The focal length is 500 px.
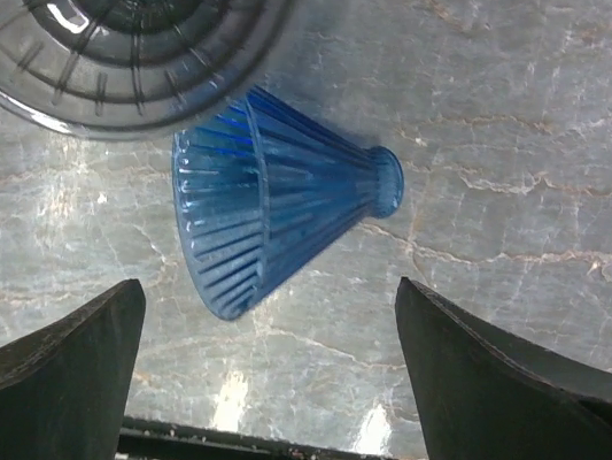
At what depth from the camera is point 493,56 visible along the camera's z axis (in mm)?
222

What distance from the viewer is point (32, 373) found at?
0.262 ft

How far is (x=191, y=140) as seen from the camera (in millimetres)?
215

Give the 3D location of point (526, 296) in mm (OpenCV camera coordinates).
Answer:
(118, 36, 273)

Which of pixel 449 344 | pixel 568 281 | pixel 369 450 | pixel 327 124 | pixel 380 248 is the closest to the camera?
pixel 449 344

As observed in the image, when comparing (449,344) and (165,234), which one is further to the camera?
(165,234)

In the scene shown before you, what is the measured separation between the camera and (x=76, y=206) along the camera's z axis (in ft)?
0.730

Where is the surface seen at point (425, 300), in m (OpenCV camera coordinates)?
(0.030, 0.018, 0.127)

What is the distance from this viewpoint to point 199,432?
0.284 metres

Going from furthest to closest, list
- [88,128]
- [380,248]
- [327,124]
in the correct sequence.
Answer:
[380,248] → [327,124] → [88,128]

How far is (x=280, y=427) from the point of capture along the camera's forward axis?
28.7 cm

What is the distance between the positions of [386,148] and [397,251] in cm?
5.5

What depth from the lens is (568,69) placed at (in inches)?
9.00

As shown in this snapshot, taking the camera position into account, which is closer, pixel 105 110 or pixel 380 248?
pixel 105 110

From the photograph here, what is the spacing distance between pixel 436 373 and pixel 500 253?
0.522 feet

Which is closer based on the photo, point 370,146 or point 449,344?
point 449,344

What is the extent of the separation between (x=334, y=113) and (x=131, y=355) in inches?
5.41

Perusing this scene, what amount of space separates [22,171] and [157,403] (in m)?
0.142

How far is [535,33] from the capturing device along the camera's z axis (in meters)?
0.221

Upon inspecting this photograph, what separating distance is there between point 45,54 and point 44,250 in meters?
0.117

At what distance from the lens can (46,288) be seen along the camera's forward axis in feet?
0.773

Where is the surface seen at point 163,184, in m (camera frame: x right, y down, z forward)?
(-0.065, -0.021, 0.224)

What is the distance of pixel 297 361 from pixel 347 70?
0.153m
